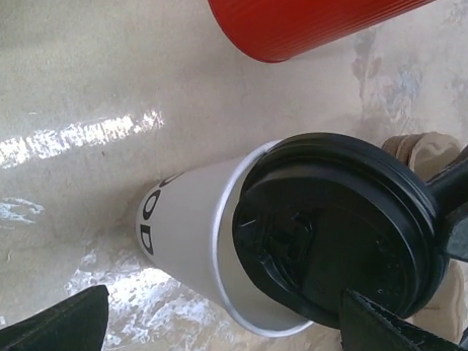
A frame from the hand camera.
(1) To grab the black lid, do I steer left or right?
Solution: Right.
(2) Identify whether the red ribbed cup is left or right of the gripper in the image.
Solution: Right.
